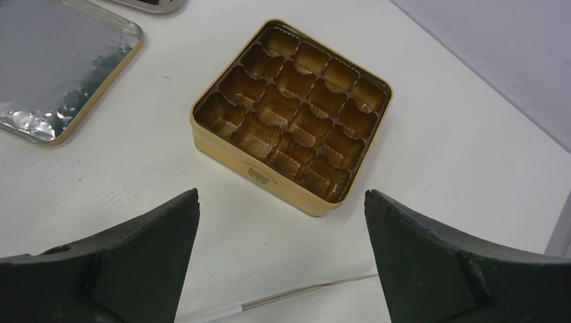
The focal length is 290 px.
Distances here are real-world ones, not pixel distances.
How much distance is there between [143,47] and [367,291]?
39.7 cm

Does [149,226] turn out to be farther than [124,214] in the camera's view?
No

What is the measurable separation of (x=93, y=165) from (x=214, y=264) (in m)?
0.164

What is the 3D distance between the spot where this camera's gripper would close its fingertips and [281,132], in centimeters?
16.0

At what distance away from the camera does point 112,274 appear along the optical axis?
0.075 meters

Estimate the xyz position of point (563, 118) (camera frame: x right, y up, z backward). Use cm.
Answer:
(45.4, 7.1, -46.9)

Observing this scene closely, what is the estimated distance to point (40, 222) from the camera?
274 mm

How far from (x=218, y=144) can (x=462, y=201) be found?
0.325 m

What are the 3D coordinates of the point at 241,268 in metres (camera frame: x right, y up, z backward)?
(-0.044, -0.109, -0.298)

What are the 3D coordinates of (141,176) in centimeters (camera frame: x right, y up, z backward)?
(-15.2, -1.5, -30.9)

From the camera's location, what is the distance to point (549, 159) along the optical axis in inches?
17.72

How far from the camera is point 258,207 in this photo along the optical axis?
32.4 cm

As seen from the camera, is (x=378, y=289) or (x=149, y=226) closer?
(x=149, y=226)

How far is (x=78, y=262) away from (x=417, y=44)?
1.775ft

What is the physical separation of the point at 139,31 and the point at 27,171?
0.208 metres

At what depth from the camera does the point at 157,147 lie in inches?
12.79

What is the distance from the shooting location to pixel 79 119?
1.037 ft

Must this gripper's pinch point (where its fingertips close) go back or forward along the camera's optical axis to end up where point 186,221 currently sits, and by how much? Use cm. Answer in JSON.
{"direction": "back", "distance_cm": 2.2}

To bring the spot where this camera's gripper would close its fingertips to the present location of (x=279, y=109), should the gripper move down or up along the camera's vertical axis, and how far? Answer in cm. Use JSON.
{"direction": "up", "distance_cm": 7.7}

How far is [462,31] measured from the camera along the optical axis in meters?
0.485

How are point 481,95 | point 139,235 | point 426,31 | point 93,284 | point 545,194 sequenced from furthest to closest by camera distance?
point 426,31, point 481,95, point 545,194, point 139,235, point 93,284

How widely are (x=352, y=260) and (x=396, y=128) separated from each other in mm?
195

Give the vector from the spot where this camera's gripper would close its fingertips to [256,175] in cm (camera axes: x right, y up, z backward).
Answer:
(-2.8, 0.2, -16.5)

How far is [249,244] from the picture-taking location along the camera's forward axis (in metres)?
0.308

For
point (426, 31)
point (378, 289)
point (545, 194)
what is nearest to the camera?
point (378, 289)

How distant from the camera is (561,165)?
450mm

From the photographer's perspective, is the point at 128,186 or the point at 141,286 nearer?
the point at 141,286
